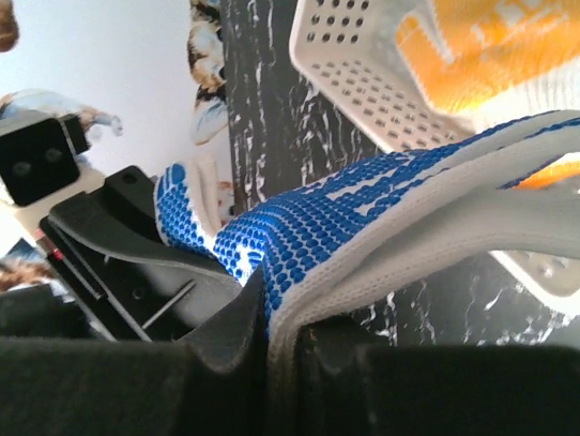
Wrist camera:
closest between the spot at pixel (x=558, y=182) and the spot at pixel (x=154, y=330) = spot at pixel (x=154, y=330)
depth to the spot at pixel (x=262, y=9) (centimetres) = 53.7
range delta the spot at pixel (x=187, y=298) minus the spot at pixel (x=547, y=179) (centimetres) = -3.9
